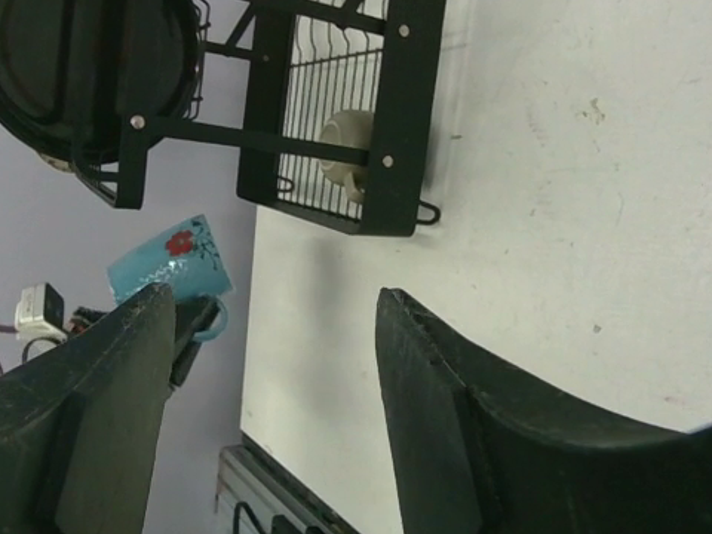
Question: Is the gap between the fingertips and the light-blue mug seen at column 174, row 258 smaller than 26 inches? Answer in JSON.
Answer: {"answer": true}

